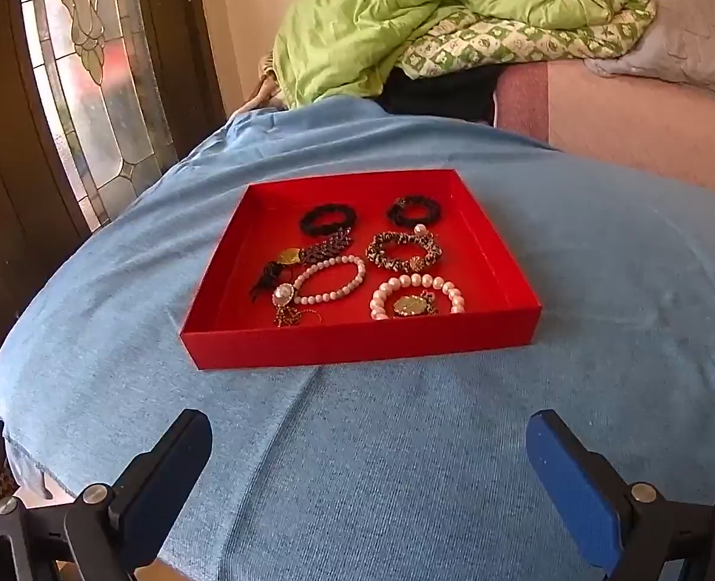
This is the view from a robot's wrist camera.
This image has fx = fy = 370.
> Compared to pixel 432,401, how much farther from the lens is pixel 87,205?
Approximately 0.527 meters.
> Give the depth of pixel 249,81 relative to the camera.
About 1.092 meters from the camera.
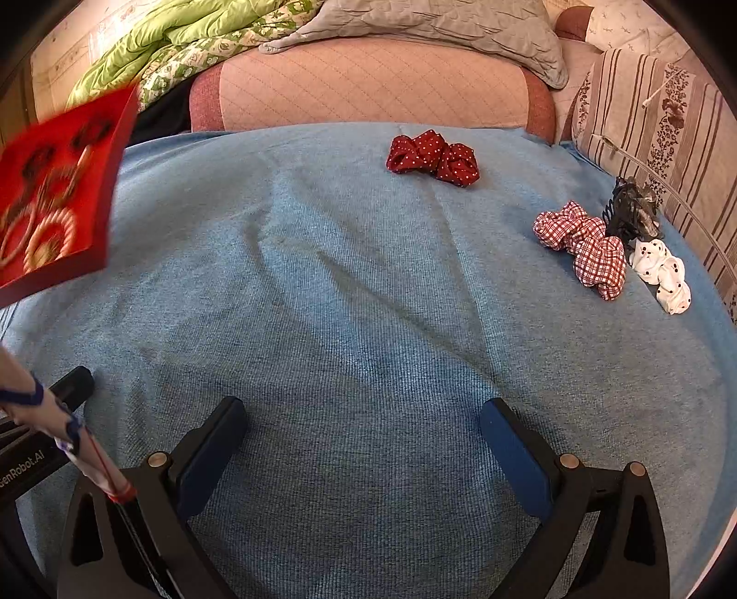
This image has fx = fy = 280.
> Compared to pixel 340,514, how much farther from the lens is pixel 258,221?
Approximately 0.111 meters.
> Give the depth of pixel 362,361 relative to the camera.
About 0.123 meters from the camera.
